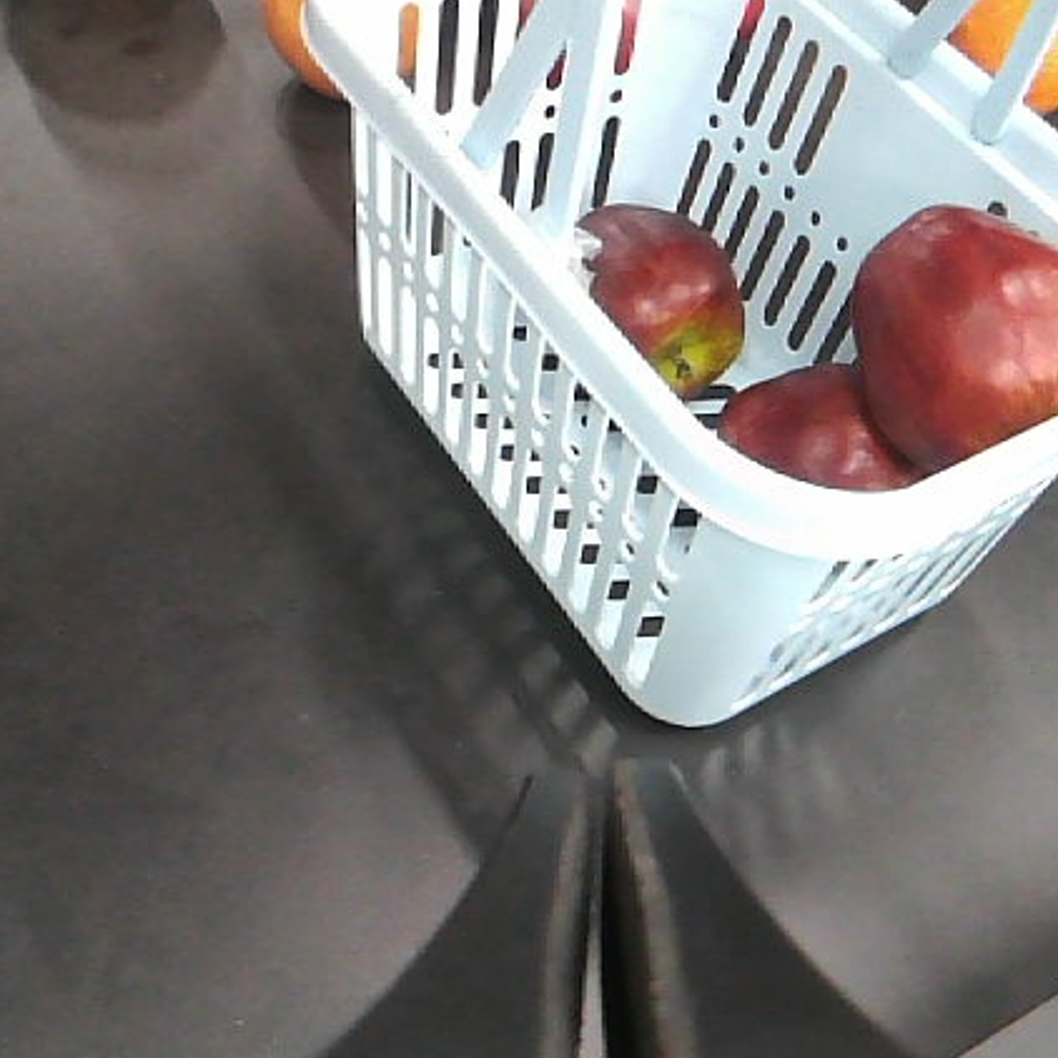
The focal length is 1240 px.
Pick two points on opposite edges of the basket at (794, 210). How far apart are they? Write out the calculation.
Actual span ≈ 23.2 cm
Edges: (417, 410), (1018, 93)
Span in pixels = √((1018 - 417)² + (410 - 93)²) = 679 px
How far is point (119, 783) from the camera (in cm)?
38.5
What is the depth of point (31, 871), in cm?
36.4
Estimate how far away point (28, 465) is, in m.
0.46
